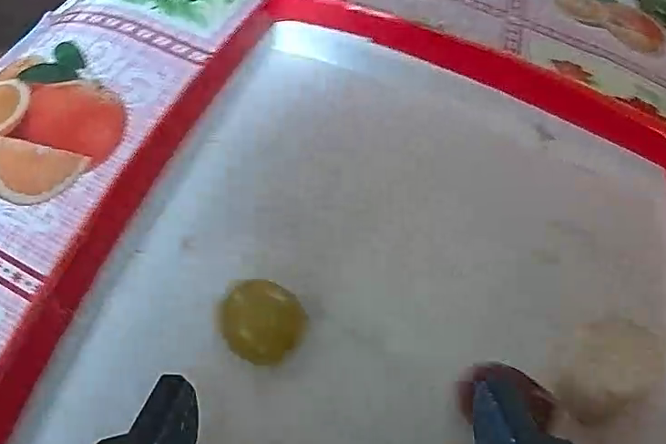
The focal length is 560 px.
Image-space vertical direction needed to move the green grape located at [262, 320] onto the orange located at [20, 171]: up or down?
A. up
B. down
A. up

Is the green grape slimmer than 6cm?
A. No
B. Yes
B. Yes

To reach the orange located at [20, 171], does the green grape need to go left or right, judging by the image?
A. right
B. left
B. left

